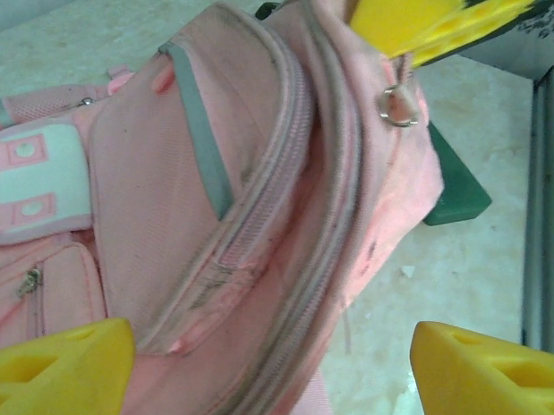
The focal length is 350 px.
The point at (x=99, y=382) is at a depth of 7.7 cm.
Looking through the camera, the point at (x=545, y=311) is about 32.4 cm away.
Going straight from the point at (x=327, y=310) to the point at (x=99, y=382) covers 6.7 cm.
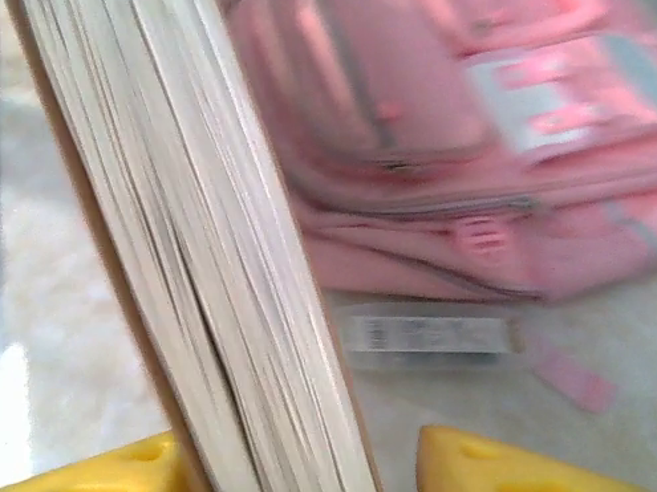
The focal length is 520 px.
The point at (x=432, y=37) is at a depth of 44.0 cm.
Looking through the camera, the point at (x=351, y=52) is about 41.2 cm away.
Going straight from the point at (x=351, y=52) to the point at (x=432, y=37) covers 7.7 cm.
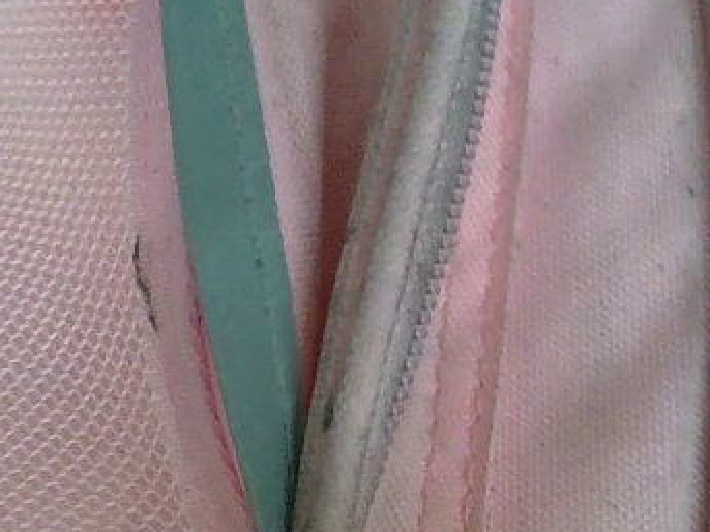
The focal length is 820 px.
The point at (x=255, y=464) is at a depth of 8.5 cm.
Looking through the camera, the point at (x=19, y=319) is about 11.7 cm away.
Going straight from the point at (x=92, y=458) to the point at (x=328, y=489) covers 4.6 cm.
